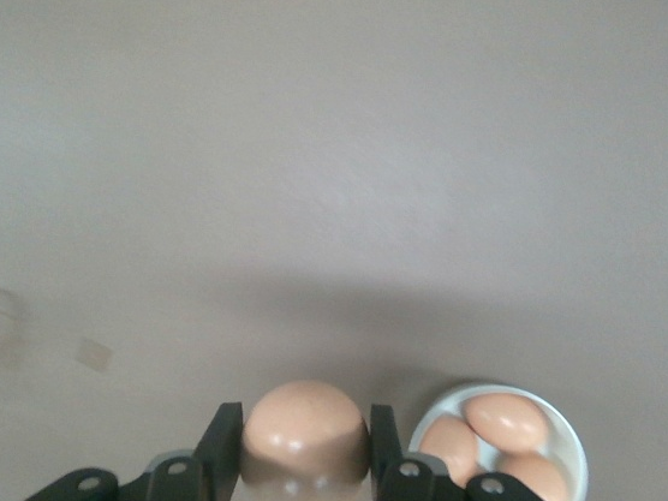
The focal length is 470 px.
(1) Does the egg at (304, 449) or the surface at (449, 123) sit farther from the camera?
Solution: The surface at (449, 123).
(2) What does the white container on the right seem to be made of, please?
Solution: Smooth ceramic or plastic
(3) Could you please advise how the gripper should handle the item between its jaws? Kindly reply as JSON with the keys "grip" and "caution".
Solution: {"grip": "gentle, even pressure from both sides", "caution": "the shell could crack if squeezed hard or dropped"}
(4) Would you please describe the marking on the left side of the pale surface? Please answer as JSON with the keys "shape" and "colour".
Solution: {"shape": "small, roughly square patch", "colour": "faint beige"}
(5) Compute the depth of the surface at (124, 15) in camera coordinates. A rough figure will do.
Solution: 387 mm.
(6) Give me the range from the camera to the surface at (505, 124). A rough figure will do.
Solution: 354 mm.
